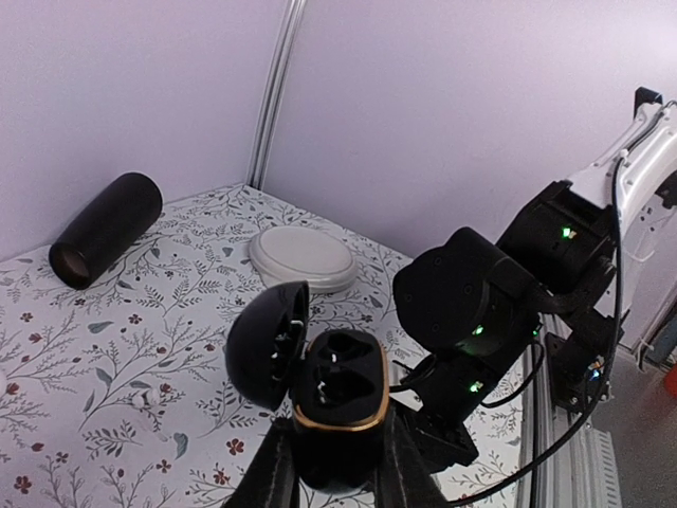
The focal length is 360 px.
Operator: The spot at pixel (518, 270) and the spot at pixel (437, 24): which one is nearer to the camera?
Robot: The spot at pixel (518, 270) sits closer.
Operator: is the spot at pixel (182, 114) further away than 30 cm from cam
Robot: yes
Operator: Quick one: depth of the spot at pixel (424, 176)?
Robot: The camera is 72.0 cm from the spot at pixel (424, 176).
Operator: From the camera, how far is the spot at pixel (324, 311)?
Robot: Somewhere near 49.9 cm.
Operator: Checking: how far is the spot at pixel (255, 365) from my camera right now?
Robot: The spot at pixel (255, 365) sits about 7.3 cm away.
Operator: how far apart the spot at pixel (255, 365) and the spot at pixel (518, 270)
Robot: Roughly 16.3 cm in a straight line.
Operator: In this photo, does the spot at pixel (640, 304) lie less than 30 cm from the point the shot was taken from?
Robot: no
